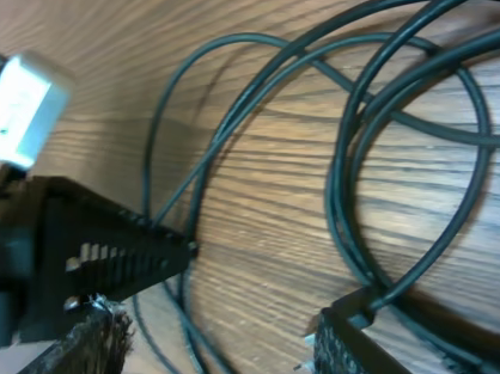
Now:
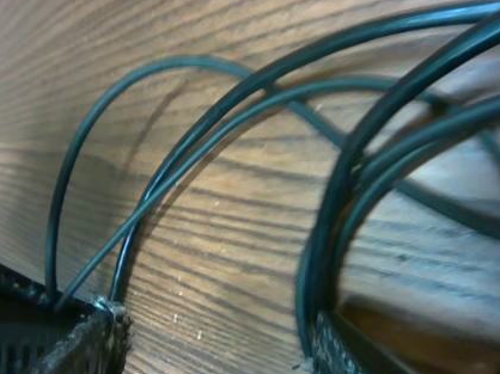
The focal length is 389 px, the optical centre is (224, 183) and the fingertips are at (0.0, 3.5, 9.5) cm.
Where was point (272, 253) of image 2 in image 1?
[315, 177]
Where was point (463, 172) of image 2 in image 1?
[445, 105]
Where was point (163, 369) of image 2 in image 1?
[233, 273]
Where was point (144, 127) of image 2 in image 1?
[203, 94]
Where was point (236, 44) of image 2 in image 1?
[282, 24]
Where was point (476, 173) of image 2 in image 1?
[454, 105]
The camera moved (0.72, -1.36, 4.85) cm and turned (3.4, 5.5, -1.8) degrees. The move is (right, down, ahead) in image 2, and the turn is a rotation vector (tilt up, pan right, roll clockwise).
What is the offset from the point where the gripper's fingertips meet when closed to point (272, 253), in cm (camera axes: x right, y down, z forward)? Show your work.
Same point in image 1: (315, 177)
Lens distortion: small
Without the rotation = (315, 177) rotated by (-3.4, -5.5, 1.8) degrees = (276, 202)
Shift in y = 202 - 253 = -51 px
Pixels from centre = 202 - 183 = 19 px
Depth = (focal length * move down - pixels from centre * move ahead) / shift = (389 * (-1.36) - 19 * 4.85) / (-51) = (-529.04 - 92.15) / (-51) = -621.19 / (-51) = 12.2 cm
Right of the camera = (x - centre x) * depth / focal length = (272 - 224) * 12.2 / 389 = 1.5 cm
Down from the camera = (y - centre y) * depth / focal length = (253 - 183) * 12.2 / 389 = 2.2 cm
Offset = (right, down, depth) - fingertips = (1.5, 2.2, 12.2) - (0.0, 3.5, 9.5) = (1.5, -1.3, 2.7) cm
Between the fingers? no
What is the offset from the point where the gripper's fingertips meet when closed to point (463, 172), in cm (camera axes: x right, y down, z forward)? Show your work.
Same point in image 1: (445, 105)
Lens distortion: small
Without the rotation = (445, 105) rotated by (-3.4, -5.5, 1.8) degrees = (398, 138)
Shift in x = 398 - 463 = -65 px
Pixels from centre = 398 - 224 = 174 px
Depth = (focal length * move right - pixels from centre * move ahead) / shift = (389 * 0.72 - 174 * 4.85) / (-65) = (280.08 - 843.9) / (-65) = -563.82 / (-65) = 8.7 cm
Right of the camera = (x - centre x) * depth / focal length = (463 - 224) * 8.7 / 389 = 5.3 cm
Down from the camera = (y - centre y) * depth / focal length = (172 - 183) * 8.7 / 389 = -0.2 cm
Offset = (right, down, depth) - fingertips = (5.3, -0.2, 8.7) - (0.0, 3.5, 9.5) = (5.3, -3.7, -0.8) cm
Between the fingers? no
